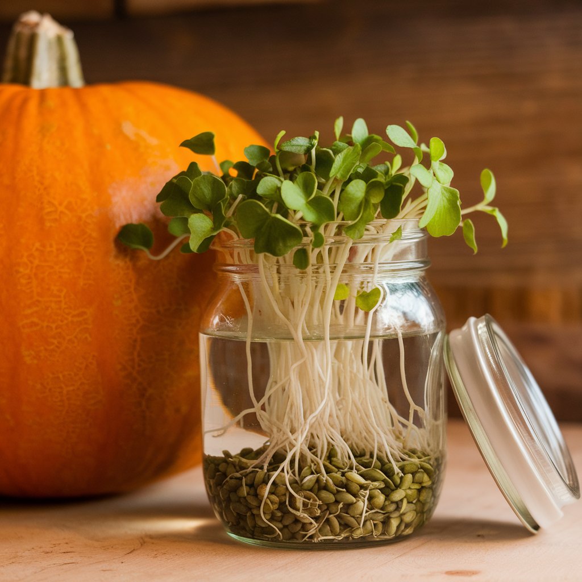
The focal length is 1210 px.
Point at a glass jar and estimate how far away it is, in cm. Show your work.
Location: (323, 393)
Edges: (310, 547), (340, 237)
Apparent span = sqrt((340 - 310)^2 + (547 - 237)^2) = 311 px
Real span ≈ 11.1 cm
Distance = focal length * real span / apparent span = 1210 * 11.1 / 311 = 43.2 cm
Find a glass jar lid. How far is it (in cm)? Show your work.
Location: (511, 423)
Edges: (465, 323), (555, 520)
Apparent span = sqrt((555 - 465)^2 + (520 - 323)^2) = 217 px
Real span ≈ 7.7 cm
Distance = focal length * real span / apparent span = 1210 * 7.7 / 217 = 42.9 cm
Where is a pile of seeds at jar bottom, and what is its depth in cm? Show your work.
Location: (320, 497)
Edges: (209, 495), (434, 499)
Apparent span = sqrt((434 - 209)^2 + (499 - 495)^2) = 225 px
Real span ≈ 7.9 cm
Distance = focal length * real span / apparent span = 1210 * 7.9 / 225 = 42.5 cm
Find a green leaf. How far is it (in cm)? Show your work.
Location: (441, 211)
Edges: (438, 236), (444, 186)
Apparent span = sqrt((444 - 438)^2 + (236 - 186)^2) = 50 px
Real span ≈ 1.7 cm
Distance = focal length * real span / apparent span = 1210 * 1.7 / 50 = 41.1 cm
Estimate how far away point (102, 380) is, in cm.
47.0
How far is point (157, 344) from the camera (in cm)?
47.6
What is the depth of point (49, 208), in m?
0.46
